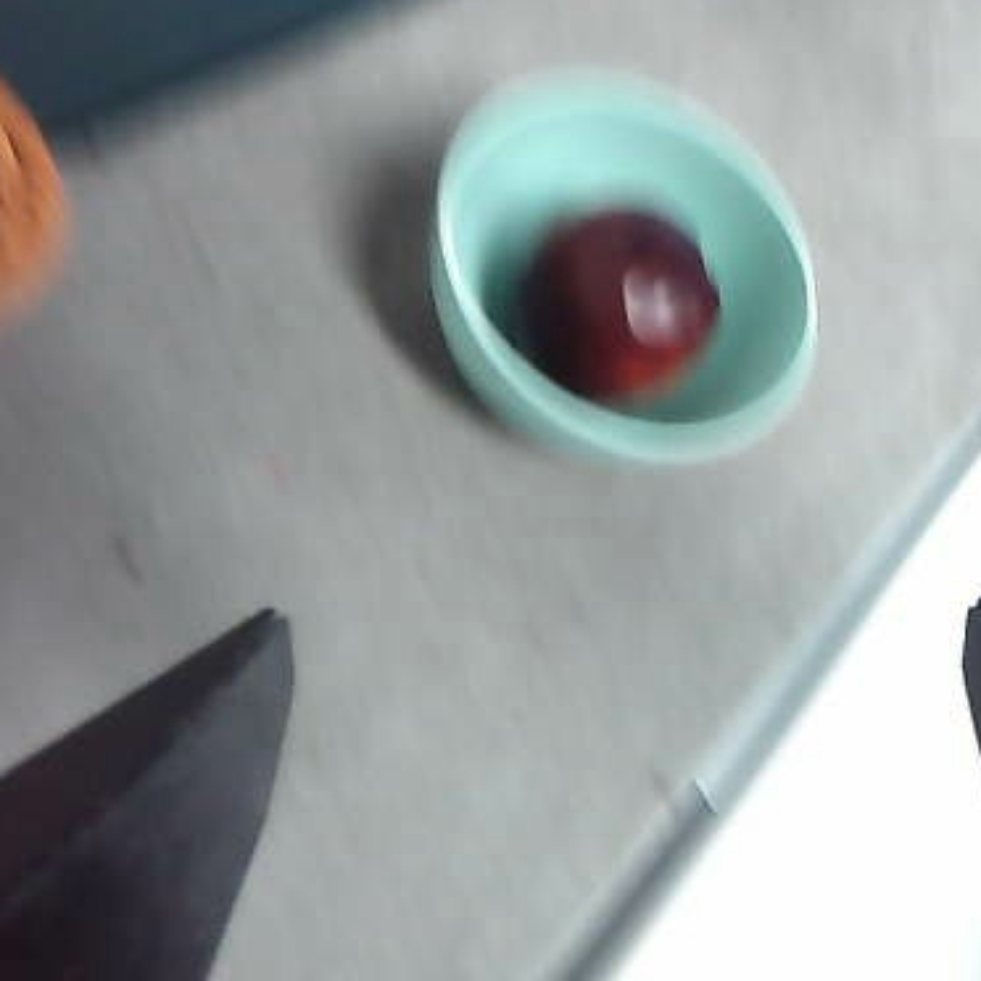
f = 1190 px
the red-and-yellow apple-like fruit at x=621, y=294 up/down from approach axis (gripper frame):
down by 3.5cm
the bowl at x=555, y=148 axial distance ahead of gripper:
27.4cm
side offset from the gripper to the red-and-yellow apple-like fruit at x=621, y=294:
left by 0.4cm
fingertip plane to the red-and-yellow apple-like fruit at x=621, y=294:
22.4cm
